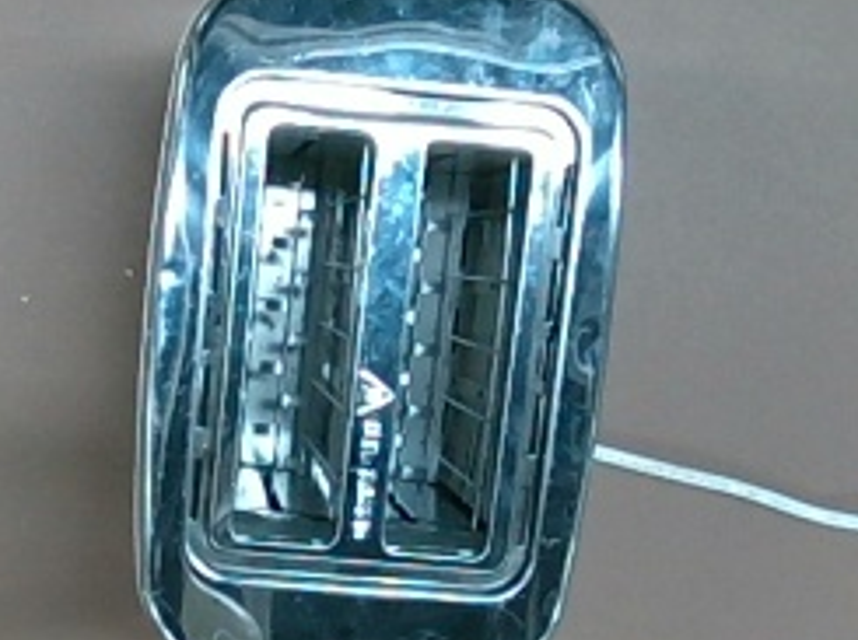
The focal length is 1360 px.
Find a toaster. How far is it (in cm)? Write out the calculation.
Position in the image: (379, 351)
Endpoints: (144, 308), (605, 351)
Size in pixels = √((605 - 144)² + (351 - 308)²) = 463 px
True size ≈ 15.8 cm
Depth = focal length × true size / size in pixels = 1360 × 15.8 / 463 = 46.4 cm
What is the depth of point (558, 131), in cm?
44.9
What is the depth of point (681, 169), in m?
0.63
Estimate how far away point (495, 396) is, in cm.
48.1
